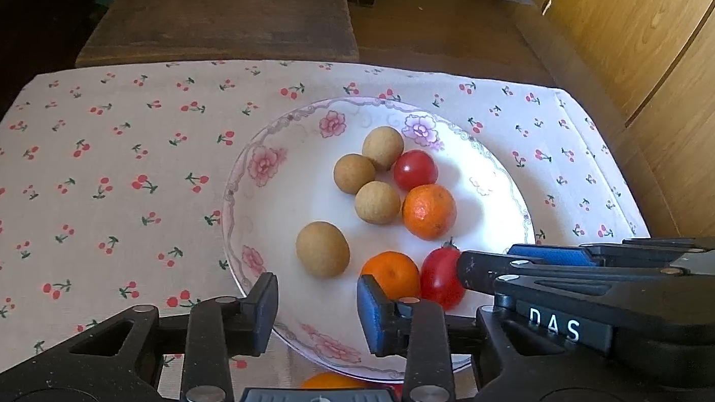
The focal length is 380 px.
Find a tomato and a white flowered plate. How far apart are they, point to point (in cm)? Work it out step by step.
Tomato: at (415, 170), depth ≈ 23.2 cm
White flowered plate: at (280, 188), depth ≈ 22.9 cm
Offset in the image plane ≈ 8.4 cm
Depth offset = 23.2 - 22.9 = 0.3 cm
Distance = √(offset in the image plane² + depth offset²) = √(8.4² + 0.3²) = 8.4 cm
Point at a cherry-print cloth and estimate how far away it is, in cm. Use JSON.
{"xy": [85, 213], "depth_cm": 21.1}
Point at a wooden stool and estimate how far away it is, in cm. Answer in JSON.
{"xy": [184, 21], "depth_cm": 33.8}
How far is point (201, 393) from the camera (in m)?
0.062
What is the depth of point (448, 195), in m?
0.217
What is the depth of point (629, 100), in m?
0.580
